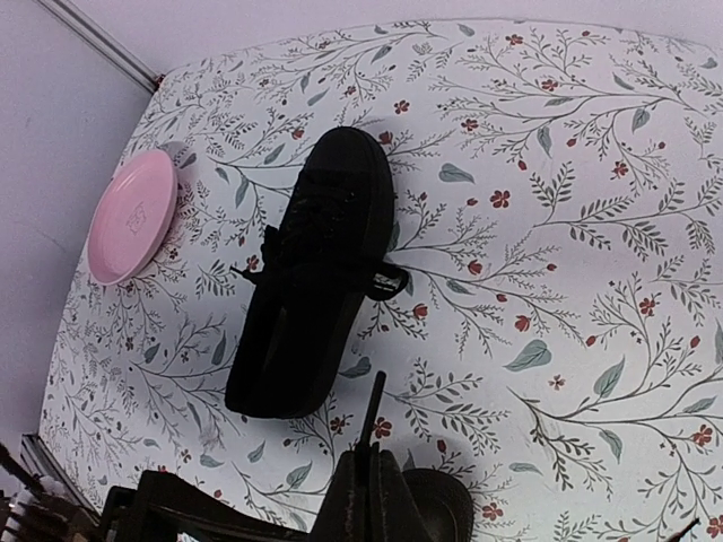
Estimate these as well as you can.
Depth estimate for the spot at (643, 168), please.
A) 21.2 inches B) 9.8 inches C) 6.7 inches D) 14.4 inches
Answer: B
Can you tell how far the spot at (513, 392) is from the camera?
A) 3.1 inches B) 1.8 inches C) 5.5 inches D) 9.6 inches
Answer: D
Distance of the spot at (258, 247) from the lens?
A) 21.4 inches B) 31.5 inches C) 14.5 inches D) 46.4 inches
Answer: C
